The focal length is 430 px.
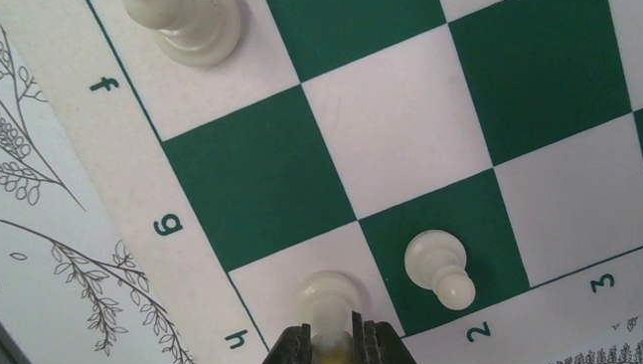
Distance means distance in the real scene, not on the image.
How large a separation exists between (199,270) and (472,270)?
73 mm

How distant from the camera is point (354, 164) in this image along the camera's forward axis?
10.7 cm

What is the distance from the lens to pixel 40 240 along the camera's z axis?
4.42 inches

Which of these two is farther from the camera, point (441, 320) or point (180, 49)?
point (441, 320)

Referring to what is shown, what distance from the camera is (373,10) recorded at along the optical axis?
99 mm

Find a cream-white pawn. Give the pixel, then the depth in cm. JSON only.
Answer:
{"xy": [438, 268], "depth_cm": 10.3}

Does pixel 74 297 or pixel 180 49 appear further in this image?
pixel 74 297

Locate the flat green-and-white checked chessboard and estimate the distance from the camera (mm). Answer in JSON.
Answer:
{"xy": [375, 133], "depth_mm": 105}

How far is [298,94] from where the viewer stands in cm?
10.3

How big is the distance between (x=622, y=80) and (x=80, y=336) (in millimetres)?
158

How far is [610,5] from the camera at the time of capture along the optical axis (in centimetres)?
9.9

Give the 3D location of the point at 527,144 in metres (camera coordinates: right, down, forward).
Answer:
(0.052, -0.009, 0.106)

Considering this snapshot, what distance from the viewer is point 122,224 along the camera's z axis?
0.110 metres

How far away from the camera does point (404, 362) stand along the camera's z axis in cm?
7.1

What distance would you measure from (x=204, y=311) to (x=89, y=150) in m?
0.051

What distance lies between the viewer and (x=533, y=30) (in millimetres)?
100

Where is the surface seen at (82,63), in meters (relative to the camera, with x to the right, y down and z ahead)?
(-0.056, -0.028, 0.101)
